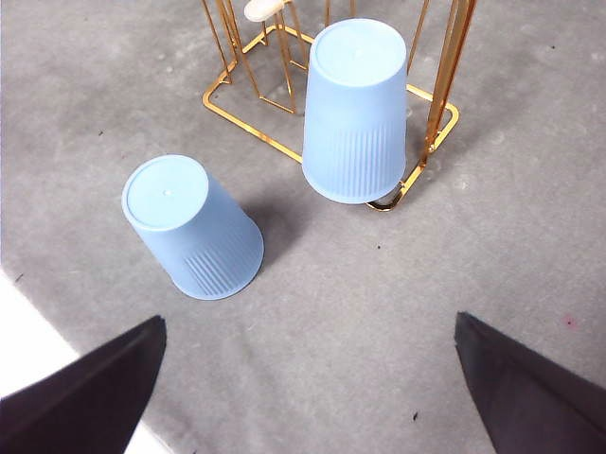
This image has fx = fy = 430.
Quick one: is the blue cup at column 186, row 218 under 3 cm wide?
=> no
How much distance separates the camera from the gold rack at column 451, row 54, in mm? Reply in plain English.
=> Relative to the camera, the gold rack at column 451, row 54 sits at a depth of 272 mm.
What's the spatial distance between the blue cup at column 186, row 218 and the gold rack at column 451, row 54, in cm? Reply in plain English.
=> In the real scene, the blue cup at column 186, row 218 and the gold rack at column 451, row 54 are separated by 19.5 cm, point to point.
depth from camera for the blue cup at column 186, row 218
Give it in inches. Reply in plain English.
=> The blue cup at column 186, row 218 is at a depth of 10.2 in.
